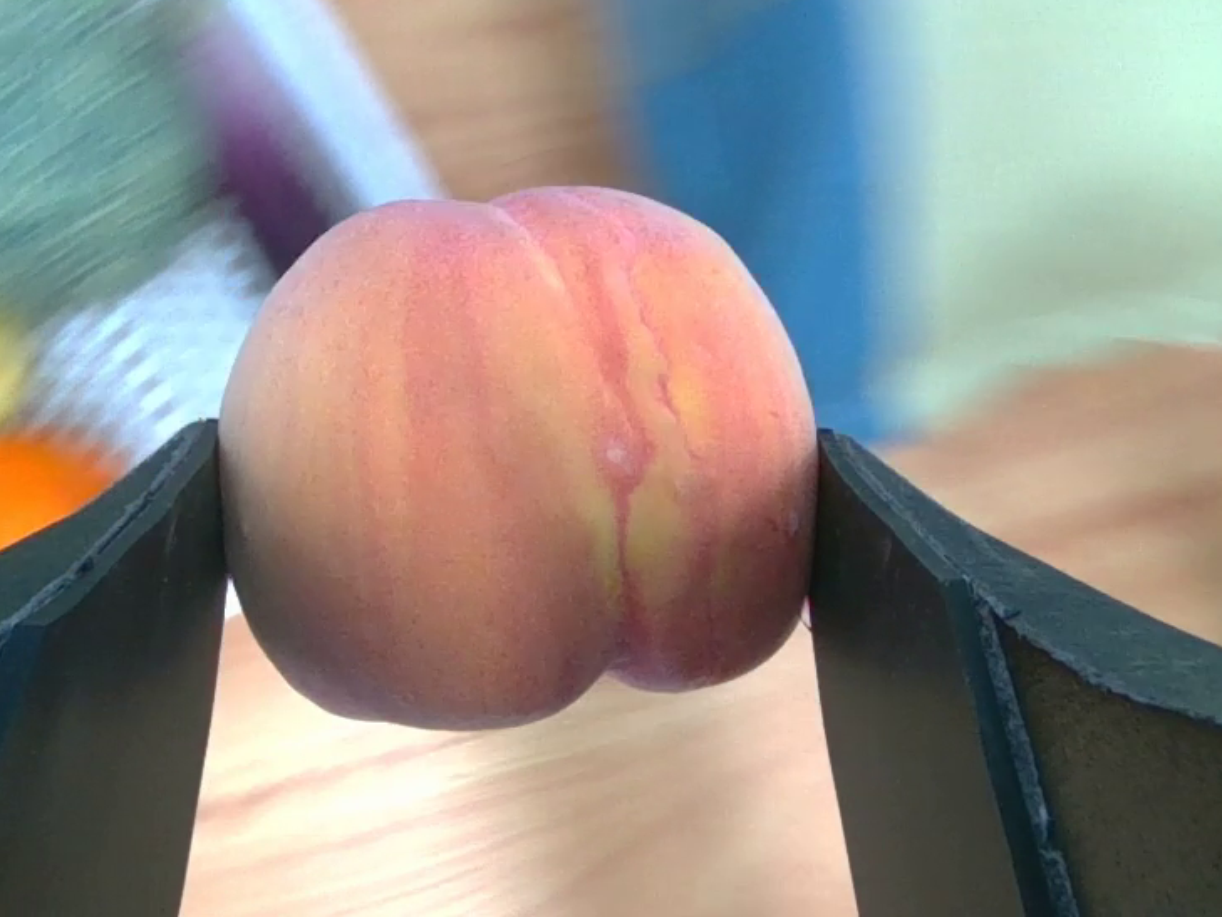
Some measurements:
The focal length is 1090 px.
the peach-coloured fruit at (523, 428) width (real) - 70mm
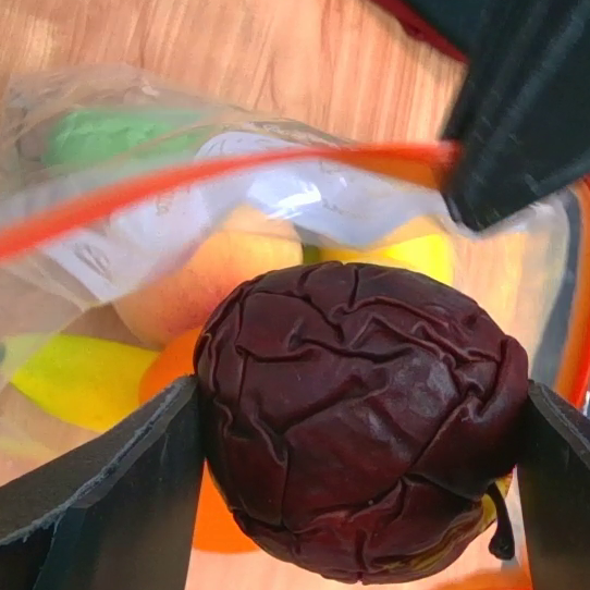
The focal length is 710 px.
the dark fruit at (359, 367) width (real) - 57mm
